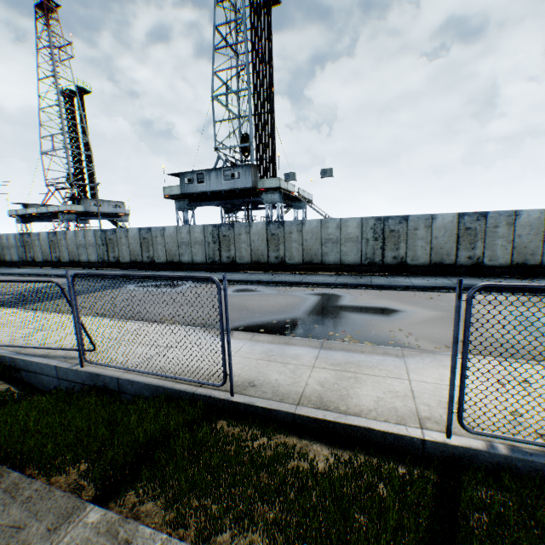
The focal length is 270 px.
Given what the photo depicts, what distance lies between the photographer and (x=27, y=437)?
4.11 metres

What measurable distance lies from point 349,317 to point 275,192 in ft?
52.0

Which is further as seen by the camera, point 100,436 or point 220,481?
point 100,436

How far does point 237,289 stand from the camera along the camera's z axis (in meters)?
14.7

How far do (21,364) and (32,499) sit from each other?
5063mm

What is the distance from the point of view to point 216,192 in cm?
2342

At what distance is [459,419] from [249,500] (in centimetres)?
288

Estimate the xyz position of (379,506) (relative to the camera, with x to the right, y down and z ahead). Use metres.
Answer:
(1.18, 2.57, 3.00)

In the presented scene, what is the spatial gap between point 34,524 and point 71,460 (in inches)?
34.5

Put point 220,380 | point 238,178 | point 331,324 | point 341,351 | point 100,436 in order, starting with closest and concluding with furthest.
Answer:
point 100,436
point 220,380
point 341,351
point 331,324
point 238,178

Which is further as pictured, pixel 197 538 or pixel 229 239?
pixel 229 239

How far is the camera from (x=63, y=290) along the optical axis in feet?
18.9

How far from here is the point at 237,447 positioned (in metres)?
3.79

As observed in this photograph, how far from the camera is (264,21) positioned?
27.1 meters

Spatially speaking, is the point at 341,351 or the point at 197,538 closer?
the point at 197,538

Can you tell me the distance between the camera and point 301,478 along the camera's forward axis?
10.7ft

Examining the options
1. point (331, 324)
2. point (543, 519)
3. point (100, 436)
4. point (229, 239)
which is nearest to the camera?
point (543, 519)

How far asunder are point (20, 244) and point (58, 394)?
1218 inches

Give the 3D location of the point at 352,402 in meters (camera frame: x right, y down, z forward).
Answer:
(1.35, 2.18, 4.58)

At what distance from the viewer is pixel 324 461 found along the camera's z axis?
3725 mm

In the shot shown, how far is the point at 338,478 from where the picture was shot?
3174 millimetres

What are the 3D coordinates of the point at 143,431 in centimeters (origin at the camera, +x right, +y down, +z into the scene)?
(-184, 227, 389)

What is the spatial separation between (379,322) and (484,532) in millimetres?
6434
